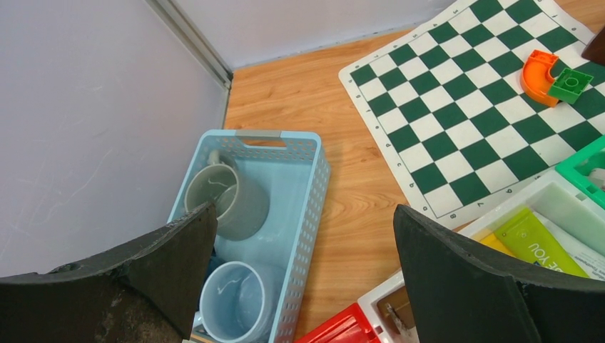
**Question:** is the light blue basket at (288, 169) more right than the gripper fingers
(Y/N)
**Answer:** N

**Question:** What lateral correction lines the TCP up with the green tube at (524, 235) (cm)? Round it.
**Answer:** Something like 24 cm to the right.

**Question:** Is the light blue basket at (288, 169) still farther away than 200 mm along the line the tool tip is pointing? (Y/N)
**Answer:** Y

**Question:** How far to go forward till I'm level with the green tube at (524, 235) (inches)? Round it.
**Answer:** The green tube at (524, 235): 3 in.

